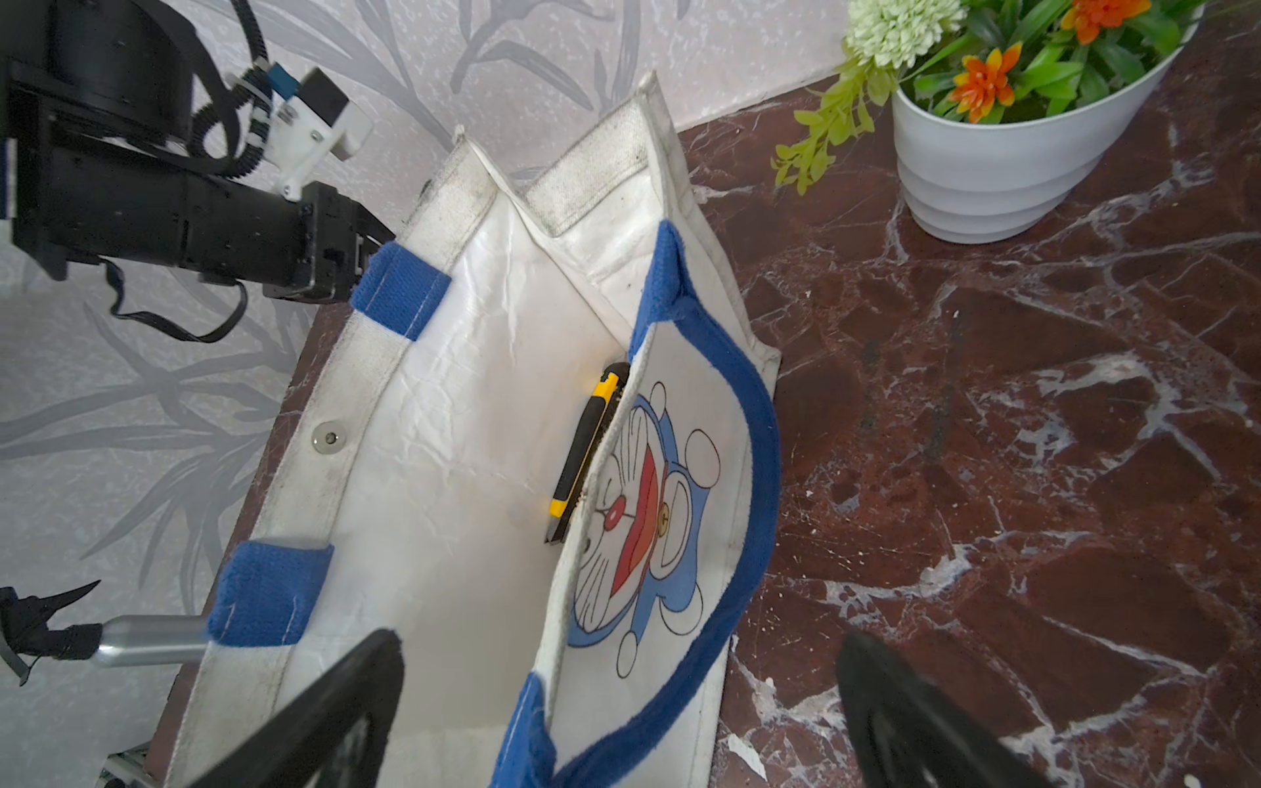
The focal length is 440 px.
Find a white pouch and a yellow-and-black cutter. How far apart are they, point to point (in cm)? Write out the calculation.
White pouch: pixel (663, 578), depth: about 28.4 cm
Yellow-and-black cutter: pixel (597, 414), depth: about 37.7 cm
Difference in the image plane: about 10.5 cm
Depth difference = 37.7 - 28.4 = 9.3 cm
Distance = sqrt(difference in the image plane^2 + depth difference^2) = sqrt(10.5^2 + 9.3^2) = 14.0 cm
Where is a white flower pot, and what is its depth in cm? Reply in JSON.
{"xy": [987, 178], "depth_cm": 26.7}
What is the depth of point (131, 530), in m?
0.597
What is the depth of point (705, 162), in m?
0.486
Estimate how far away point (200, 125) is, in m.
0.264
